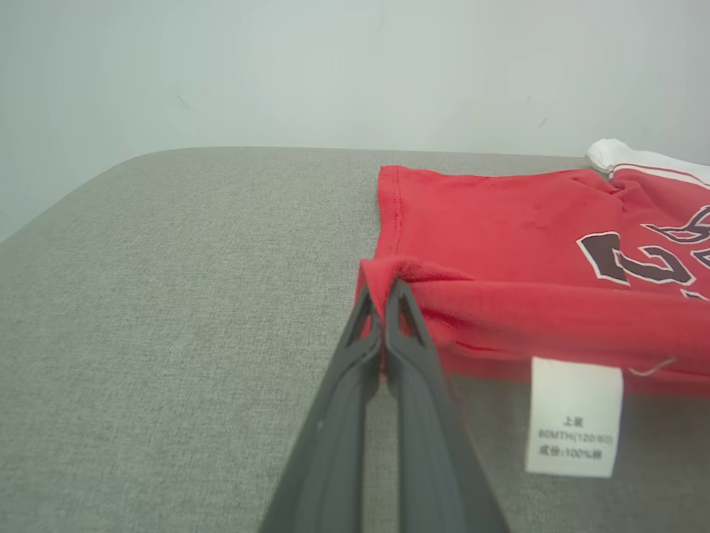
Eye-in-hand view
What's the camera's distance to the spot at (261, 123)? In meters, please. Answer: 0.619 m
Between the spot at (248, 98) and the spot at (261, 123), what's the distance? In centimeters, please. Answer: 4.2 cm
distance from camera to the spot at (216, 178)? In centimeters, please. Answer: 36.8 cm
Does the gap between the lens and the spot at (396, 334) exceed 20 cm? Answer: no
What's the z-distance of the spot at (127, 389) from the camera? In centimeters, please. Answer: 18.1 cm
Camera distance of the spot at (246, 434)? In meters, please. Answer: 0.162 m
